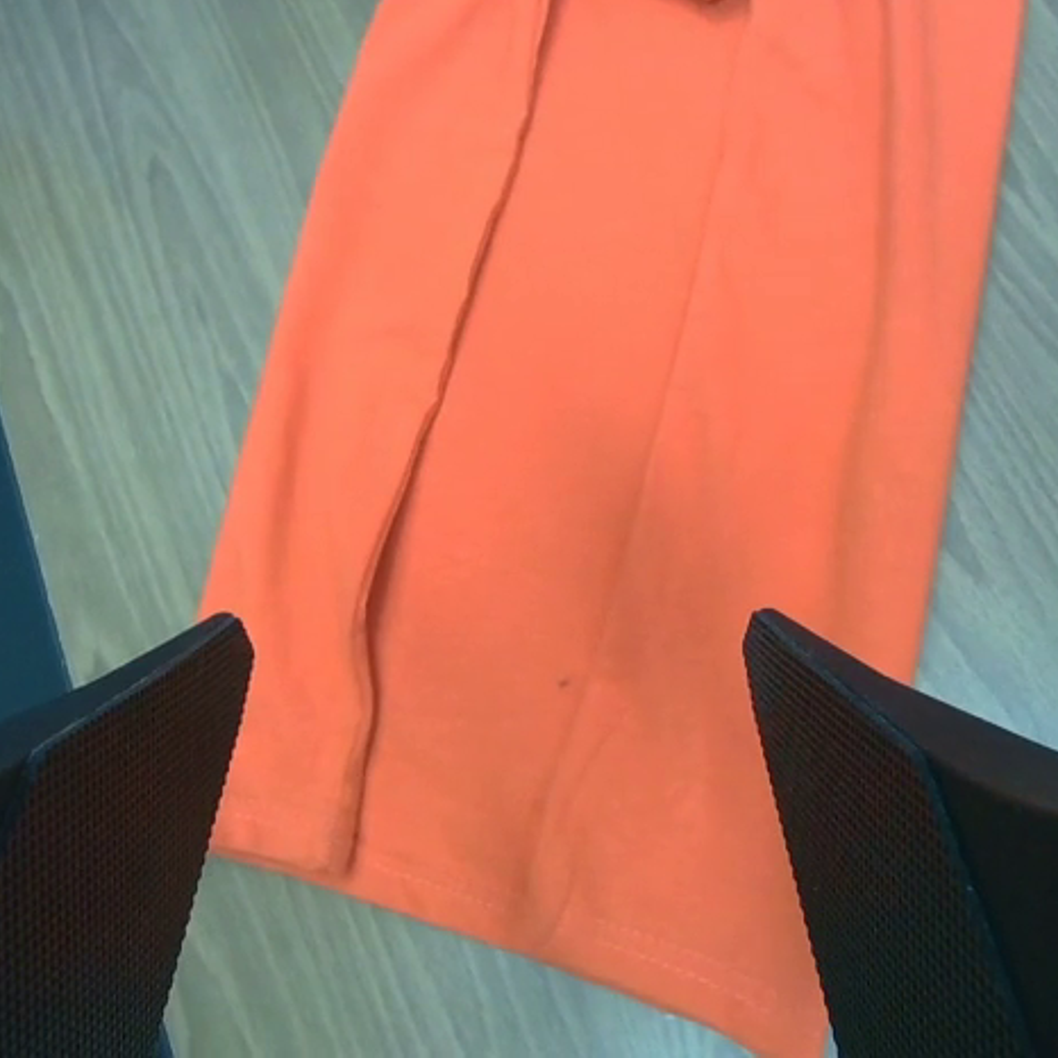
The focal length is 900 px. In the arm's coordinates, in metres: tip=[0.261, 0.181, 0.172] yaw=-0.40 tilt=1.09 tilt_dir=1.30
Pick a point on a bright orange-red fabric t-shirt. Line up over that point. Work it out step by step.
Bright orange-red fabric t-shirt: at (614, 387)
Spot straight below the gripper: (627, 670)
Error right in the image: about -0.001 m
Error up in the image: about 0.098 m
Image right, in the arm's axes = (cos(yaw), sin(yaw)) = (cos(-0.40), sin(-0.40)) = (0.921, -0.389)
Image up, in the arm's axes = (-sin(yaw), cos(yaw)) = (0.389, 0.921)
Move = error right * image right + error up * image up = -0.001 * (0.921, -0.389) + 0.098 * (0.389, 0.921) = (0.037, 0.091) m
New position = tip + move = (0.261, 0.181) + (0.037, 0.091) = (0.298, 0.272) m
Distance to move = sqrt(0.037^2 + 0.091^2) = 0.098 m
Lined up before the move (within 0.02 m)? 0.098 >= 0.02, so no
